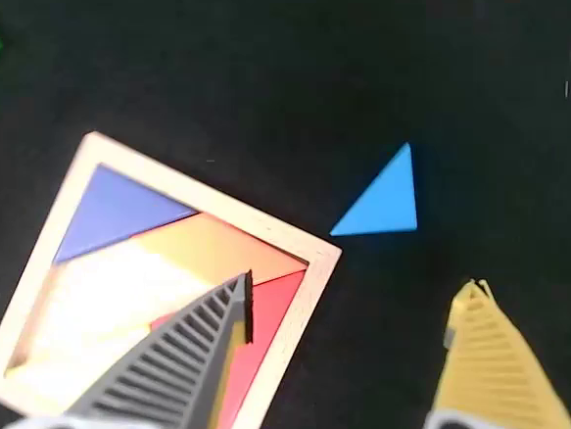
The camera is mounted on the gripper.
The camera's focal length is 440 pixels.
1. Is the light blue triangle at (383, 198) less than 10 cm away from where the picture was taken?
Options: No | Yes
No
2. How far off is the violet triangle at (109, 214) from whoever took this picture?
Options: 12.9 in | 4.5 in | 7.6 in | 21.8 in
7.6 in
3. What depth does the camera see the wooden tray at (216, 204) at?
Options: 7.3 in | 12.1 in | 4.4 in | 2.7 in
7.3 in
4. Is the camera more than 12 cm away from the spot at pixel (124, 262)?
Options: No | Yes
Yes
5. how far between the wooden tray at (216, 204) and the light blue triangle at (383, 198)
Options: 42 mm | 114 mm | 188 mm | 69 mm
69 mm
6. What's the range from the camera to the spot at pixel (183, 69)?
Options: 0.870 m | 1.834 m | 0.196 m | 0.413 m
0.196 m
